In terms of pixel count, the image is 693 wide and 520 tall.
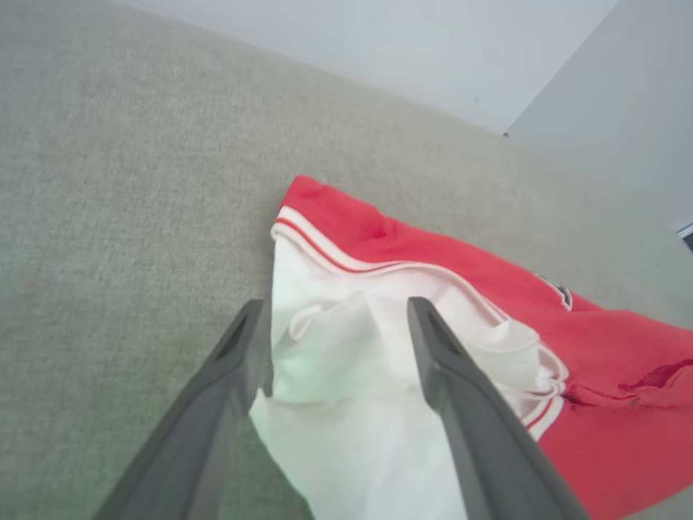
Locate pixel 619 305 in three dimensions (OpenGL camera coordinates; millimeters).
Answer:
(228, -38, -294)

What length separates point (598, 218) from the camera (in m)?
0.38

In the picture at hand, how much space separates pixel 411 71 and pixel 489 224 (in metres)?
0.39

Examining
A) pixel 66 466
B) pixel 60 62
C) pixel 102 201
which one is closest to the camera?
pixel 66 466

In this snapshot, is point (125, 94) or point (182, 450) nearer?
point (182, 450)

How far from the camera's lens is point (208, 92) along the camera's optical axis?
226 millimetres

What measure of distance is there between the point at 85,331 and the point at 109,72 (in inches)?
6.43

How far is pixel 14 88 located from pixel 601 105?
30.97 inches

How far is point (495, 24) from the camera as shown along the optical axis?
50.7 centimetres

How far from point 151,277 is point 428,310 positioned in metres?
0.12

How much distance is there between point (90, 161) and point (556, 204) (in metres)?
0.38

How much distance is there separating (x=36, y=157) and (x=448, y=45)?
0.55 meters

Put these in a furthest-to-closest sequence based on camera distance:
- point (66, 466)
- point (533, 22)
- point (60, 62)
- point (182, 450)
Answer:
point (533, 22)
point (60, 62)
point (66, 466)
point (182, 450)

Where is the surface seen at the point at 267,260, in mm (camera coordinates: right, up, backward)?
(-39, 0, -174)

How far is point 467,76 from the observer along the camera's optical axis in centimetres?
57.4

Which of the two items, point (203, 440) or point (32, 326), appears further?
point (32, 326)

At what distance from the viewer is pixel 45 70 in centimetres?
18.5

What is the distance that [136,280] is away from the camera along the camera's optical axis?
0.14 m

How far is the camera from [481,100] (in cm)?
61.6

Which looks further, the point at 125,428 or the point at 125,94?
the point at 125,94

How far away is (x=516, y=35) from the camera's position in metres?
0.52

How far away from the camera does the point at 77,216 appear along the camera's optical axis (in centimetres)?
14.9

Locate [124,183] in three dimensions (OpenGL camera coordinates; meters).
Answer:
(-0.107, 0.037, -0.166)
